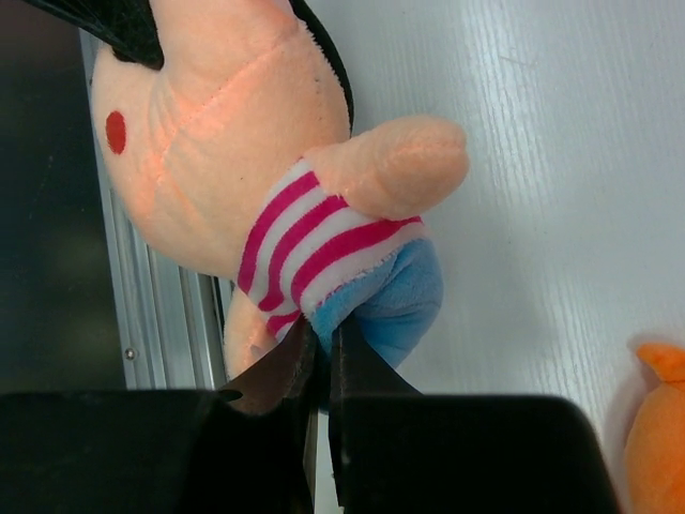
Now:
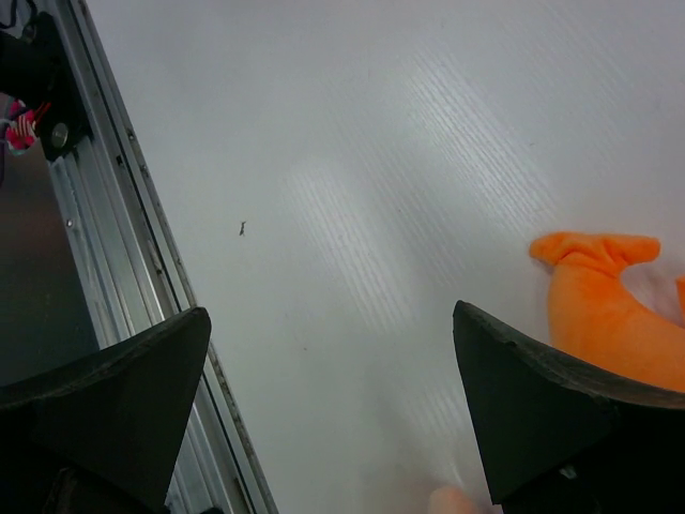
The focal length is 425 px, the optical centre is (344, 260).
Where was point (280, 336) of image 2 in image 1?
hidden
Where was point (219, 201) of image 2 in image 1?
hidden
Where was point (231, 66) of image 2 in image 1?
out of view
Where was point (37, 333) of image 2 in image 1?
[30, 194]
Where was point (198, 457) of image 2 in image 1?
hidden
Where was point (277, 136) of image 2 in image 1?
[395, 90]
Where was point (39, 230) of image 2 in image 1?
[48, 70]
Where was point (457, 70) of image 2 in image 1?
[646, 111]
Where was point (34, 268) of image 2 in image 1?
[36, 115]
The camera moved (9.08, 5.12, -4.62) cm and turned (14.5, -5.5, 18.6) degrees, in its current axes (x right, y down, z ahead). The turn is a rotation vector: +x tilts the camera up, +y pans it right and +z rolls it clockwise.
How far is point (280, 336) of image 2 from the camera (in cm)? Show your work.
In image 1: hidden, so can't triangulate
Depth: about 32.6 cm
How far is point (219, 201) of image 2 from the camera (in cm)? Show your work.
In image 1: hidden, so can't triangulate
Depth: about 36.9 cm
